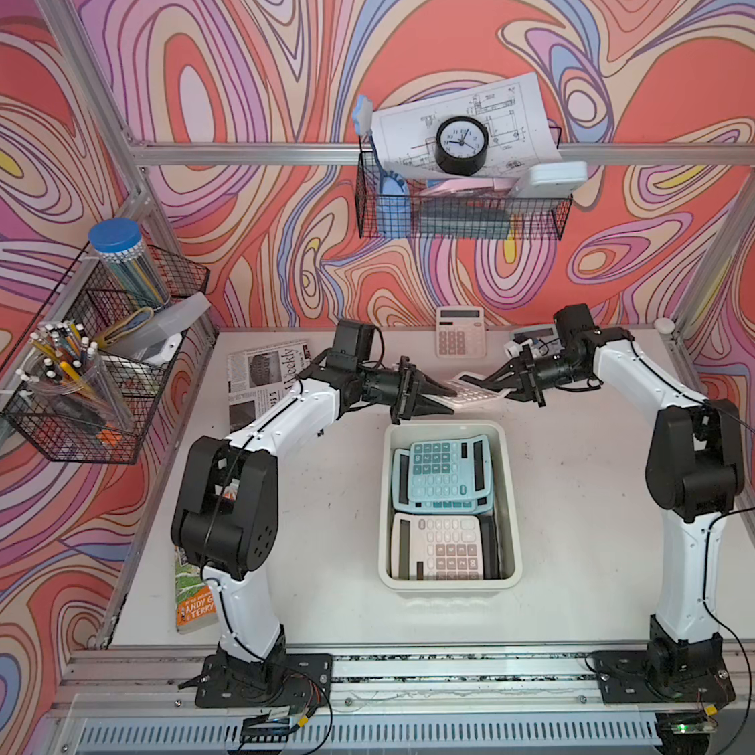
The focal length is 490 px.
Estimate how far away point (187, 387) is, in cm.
115.9
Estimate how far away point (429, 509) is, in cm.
84.4
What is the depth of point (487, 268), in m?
1.14
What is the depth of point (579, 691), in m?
0.74
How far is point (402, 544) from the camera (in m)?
0.79
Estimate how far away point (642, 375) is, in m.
0.66
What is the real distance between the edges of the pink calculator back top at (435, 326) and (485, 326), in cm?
12.4
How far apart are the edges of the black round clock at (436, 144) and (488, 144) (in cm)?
8.6
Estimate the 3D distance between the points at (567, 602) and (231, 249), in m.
0.97
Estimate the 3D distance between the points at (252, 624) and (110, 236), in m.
0.57
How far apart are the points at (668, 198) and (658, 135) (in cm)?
14.3
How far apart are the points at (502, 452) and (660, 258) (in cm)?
63.0
